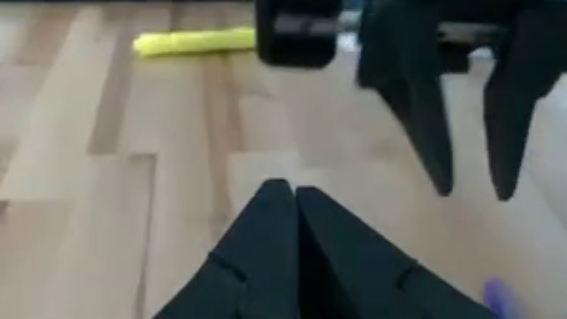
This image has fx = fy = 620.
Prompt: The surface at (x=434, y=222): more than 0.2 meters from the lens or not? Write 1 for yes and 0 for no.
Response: 1

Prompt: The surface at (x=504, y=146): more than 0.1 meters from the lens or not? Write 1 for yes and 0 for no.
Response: 1

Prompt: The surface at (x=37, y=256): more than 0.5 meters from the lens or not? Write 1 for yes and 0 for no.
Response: 0

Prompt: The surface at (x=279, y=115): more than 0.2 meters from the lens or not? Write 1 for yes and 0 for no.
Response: 1

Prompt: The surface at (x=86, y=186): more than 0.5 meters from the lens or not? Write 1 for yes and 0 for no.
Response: 0

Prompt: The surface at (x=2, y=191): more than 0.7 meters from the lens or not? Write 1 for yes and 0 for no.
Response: 0

